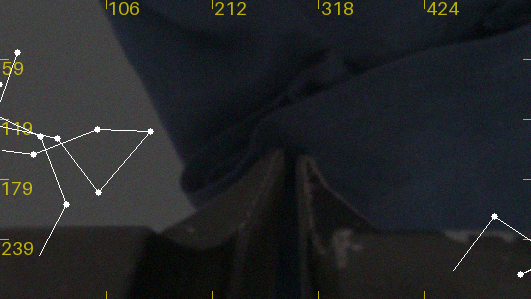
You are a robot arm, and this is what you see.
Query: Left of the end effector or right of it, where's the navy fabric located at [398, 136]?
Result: right
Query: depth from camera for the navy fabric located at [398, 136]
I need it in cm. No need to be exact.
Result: ~16 cm
